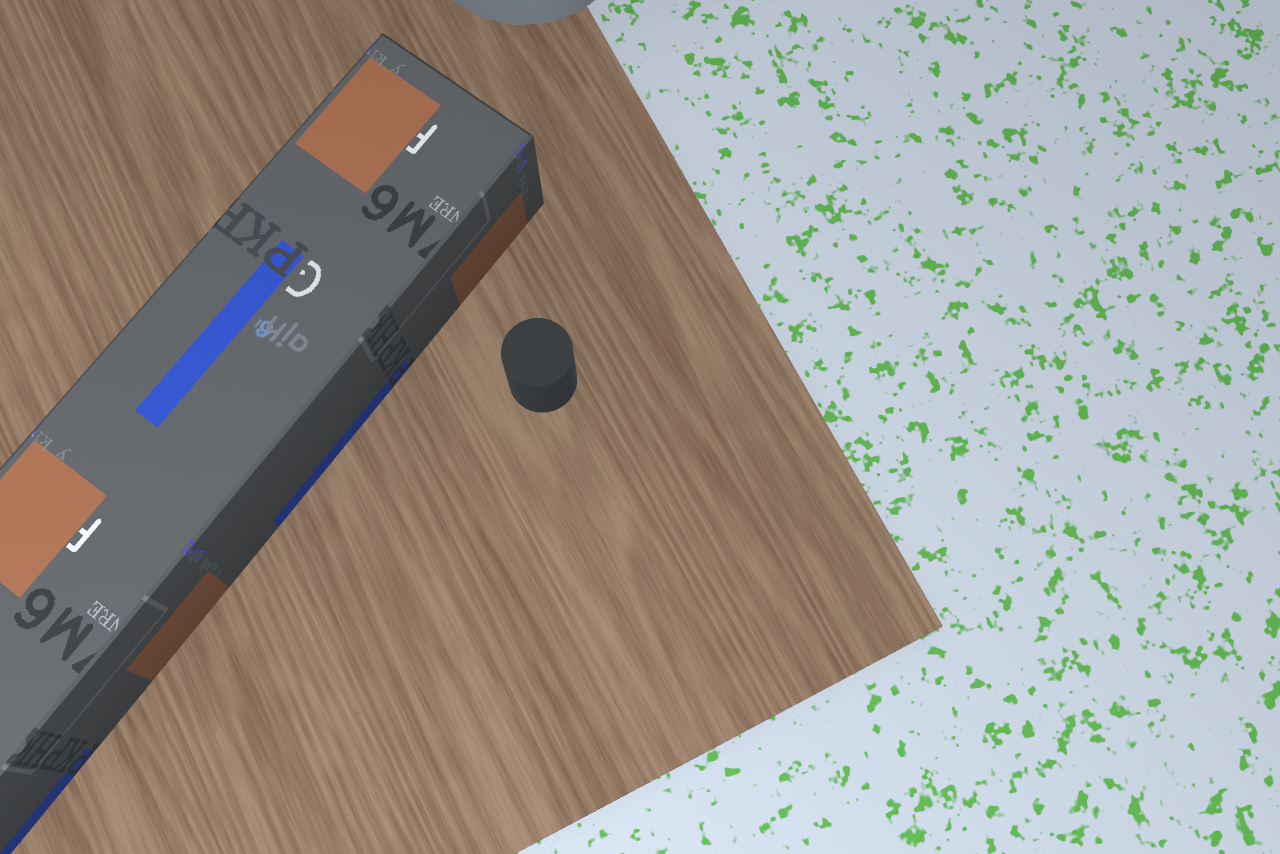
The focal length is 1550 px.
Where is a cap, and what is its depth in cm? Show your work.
Location: (539, 364)
Endpoints: (505, 373), (573, 356)
Size in the image = √((573 − 505)² + (373 − 356)²) = 70 px
Physical size ≈ 1.6 cm
Distance = focal length × physical size ÷ size in the image = 1550 × 1.6 ÷ 70 = 35.4 cm
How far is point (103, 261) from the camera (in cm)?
38.7
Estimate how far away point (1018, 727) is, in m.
0.356
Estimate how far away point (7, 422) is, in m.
0.375
